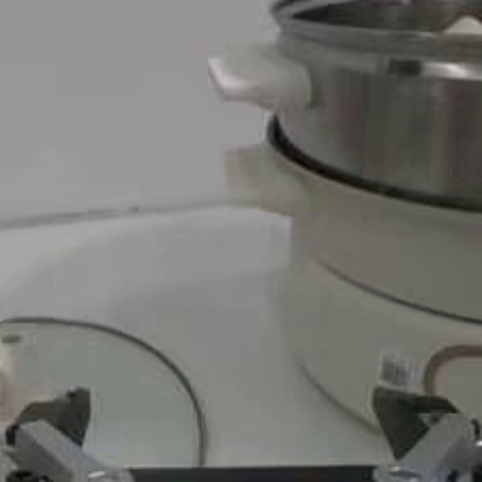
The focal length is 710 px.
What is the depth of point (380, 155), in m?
0.32
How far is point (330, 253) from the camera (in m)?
0.37
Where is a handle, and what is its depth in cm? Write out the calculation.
Position in the image: (260, 78)
Opposite edges: (211, 77), (307, 77)
Size in pixels = 307 - 211 = 96 px
Real size ≈ 5.1 cm
Depth = focal length × real size / size in pixels = 710 × 5.1 / 96 = 37.7 cm
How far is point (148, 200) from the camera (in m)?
0.71
